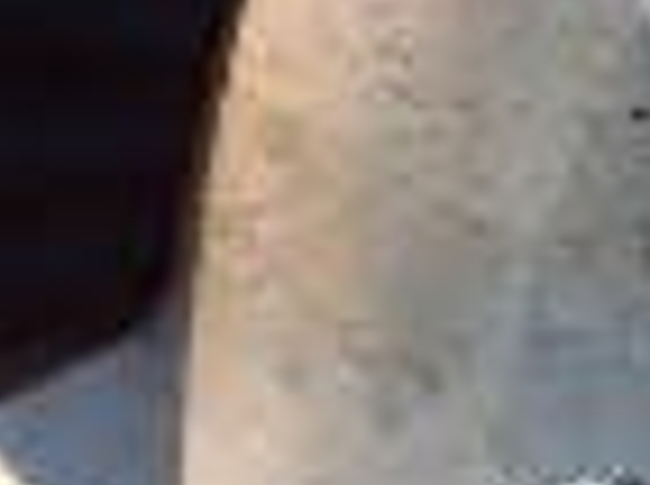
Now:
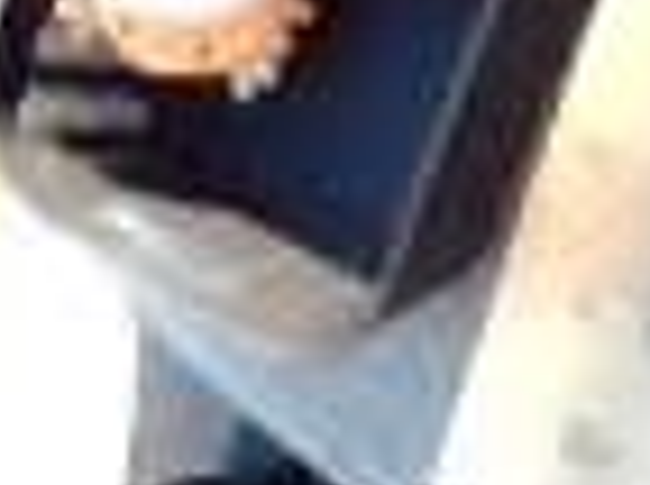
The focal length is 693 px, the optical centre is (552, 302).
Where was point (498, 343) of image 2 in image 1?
[206, 415]
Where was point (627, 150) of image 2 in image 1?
[317, 136]
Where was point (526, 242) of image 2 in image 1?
[212, 279]
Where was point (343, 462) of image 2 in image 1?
out of view
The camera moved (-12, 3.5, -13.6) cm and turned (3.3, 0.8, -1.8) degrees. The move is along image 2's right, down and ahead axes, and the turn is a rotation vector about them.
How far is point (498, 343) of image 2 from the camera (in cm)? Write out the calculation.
Same point in image 1: (206, 415)
Lens distortion: too large to triangulate
Estimated depth: about 40.3 cm
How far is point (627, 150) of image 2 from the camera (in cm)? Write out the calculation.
Same point in image 1: (317, 136)
Lens distortion: too large to triangulate
Estimated depth: about 36.2 cm
